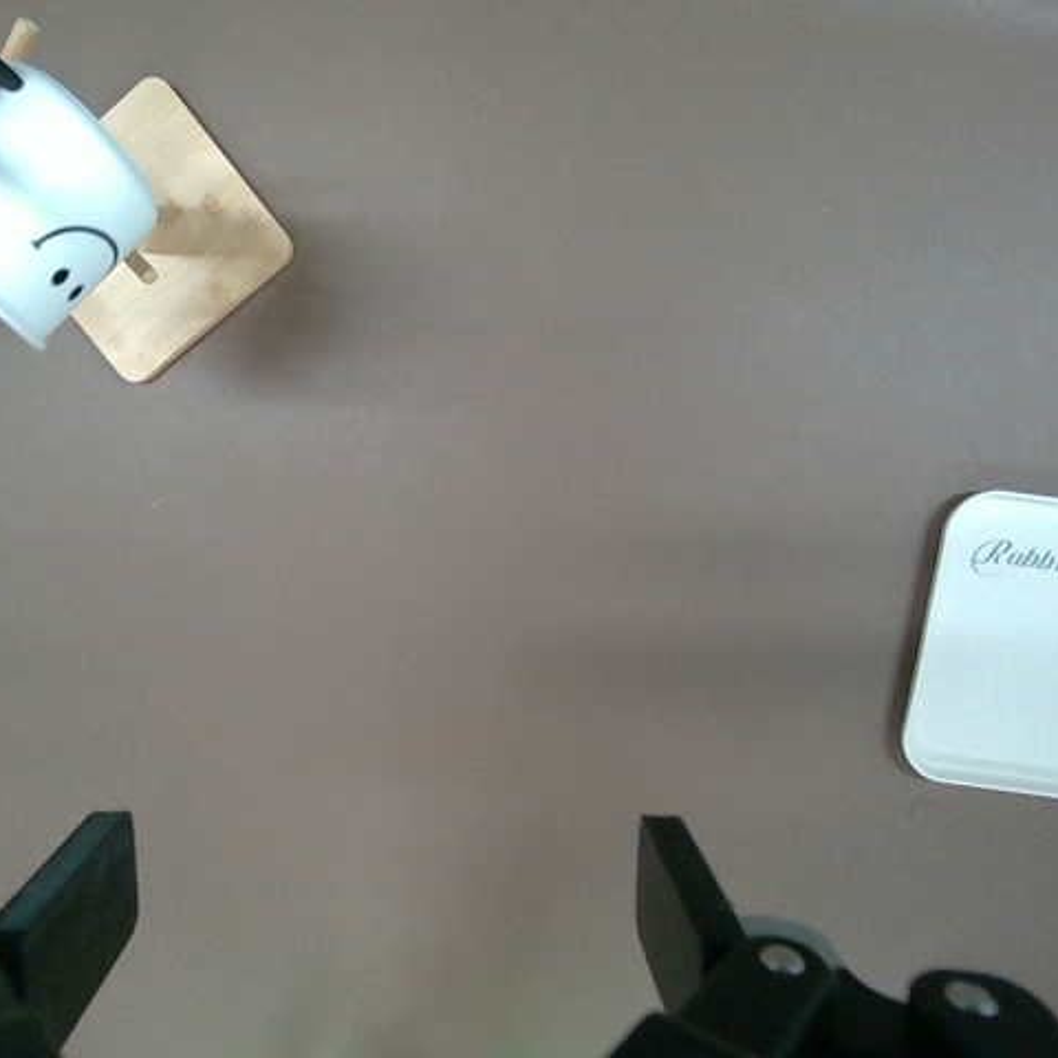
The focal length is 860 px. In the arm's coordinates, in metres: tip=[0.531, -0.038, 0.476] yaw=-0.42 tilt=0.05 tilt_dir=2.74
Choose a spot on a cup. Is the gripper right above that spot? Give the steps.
Cup: pixel (27, 190)
Spot straight below the gripper: (460, 563)
Offset right in the picture: about -0.161 m
Offset up in the picture: about 0.187 m
Picture right, in the arm's axes = (cos(yaw), sin(yaw)) = (cos(-0.42), sin(-0.42)) = (0.913, -0.408)
Picture up, in the arm's axes = (-sin(yaw), cos(yaw)) = (0.408, 0.913)
Move = offset right * picture right + offset up * picture up = -0.161 * (0.913, -0.408) + 0.187 * (0.408, 0.913) = (-0.071, 0.236) m
Goal = tip + move = (0.531, -0.038) + (-0.071, 0.236) = (0.460, 0.198) m
Length of the move = sqrt((-0.071)^2 + 0.236^2) = 0.246 m
Lined up (within 0.02 m)? 0.246 >= 0.02, so no
